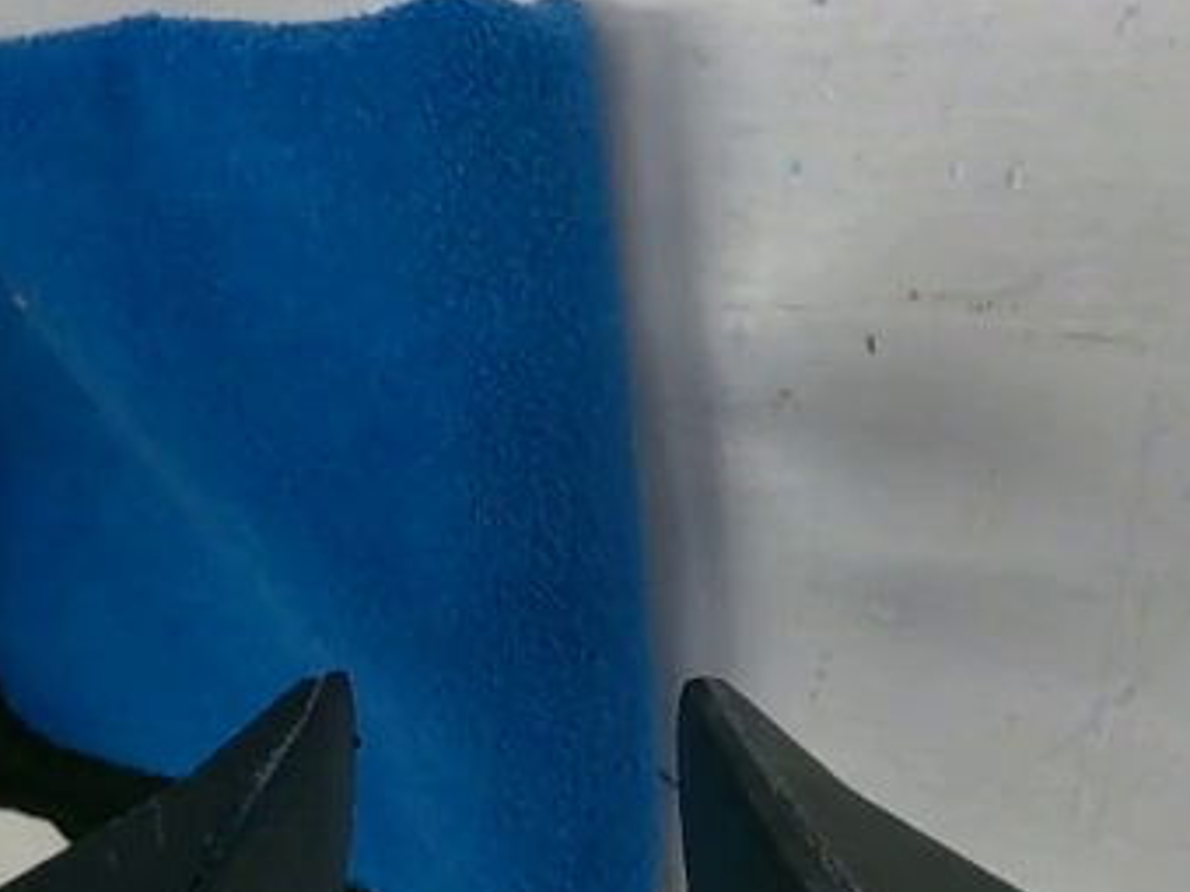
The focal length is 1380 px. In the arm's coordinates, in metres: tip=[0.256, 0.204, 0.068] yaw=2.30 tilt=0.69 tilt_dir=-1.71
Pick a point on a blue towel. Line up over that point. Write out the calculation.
Blue towel: pixel (204, 334)
Spot straight below the gripper: (709, 543)
Error right in the image ~ -0.063 m
Error up in the image ~ 0.030 m
Image right, in the arm's axes = (cos(yaw), sin(yaw)) = (cos(2.30), sin(2.30)) = (-0.666, 0.746)
Image up, in the arm's axes = (-sin(yaw), cos(yaw)) = (-0.746, -0.666)
Move = error right * image right + error up * image up = -0.063 * (-0.666, 0.746) + 0.030 * (-0.746, -0.666) = (0.020, -0.067) m
Goal = tip + move = (0.256, 0.204) + (0.020, -0.067) = (0.276, 0.137) m
Length of the move = sqrt(0.020**2 + (-0.067)**2) = 0.070 m
Lined up already (within 0.02 m)? 0.070 >= 0.02, so no
